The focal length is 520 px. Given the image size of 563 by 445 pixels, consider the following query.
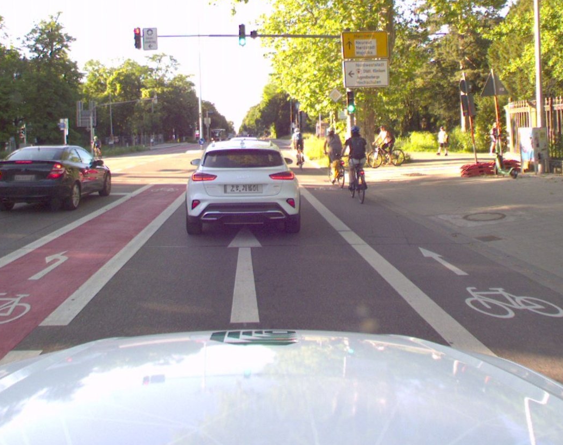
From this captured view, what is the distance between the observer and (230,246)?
7693mm

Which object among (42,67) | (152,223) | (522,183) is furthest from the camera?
(42,67)

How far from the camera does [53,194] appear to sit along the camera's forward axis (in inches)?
420

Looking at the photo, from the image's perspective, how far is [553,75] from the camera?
14496mm

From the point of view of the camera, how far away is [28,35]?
57.1m

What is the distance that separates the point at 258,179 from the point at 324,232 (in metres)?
1.49

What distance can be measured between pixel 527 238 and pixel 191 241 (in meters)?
4.78

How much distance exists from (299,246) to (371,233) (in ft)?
5.01

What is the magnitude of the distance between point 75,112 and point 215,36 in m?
47.3

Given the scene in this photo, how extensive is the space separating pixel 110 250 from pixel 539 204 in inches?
297

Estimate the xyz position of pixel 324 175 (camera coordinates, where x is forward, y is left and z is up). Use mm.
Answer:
(19860, -1541, 1803)

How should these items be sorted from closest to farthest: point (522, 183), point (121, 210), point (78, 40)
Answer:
1. point (121, 210)
2. point (522, 183)
3. point (78, 40)

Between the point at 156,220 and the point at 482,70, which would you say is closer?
the point at 156,220

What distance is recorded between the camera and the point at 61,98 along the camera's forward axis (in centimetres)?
6036

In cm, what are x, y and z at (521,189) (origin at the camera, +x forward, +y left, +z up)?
(1193, -523, 79)

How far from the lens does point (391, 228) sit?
886 cm

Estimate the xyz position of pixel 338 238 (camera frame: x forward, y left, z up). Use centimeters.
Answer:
(815, -82, -20)

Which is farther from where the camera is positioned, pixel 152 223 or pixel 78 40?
pixel 78 40

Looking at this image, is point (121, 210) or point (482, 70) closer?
point (121, 210)

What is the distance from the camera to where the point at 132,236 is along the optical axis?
817 centimetres

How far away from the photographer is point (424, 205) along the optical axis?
11.1 meters

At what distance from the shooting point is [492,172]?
15475mm

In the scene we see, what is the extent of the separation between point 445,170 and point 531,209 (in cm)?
817
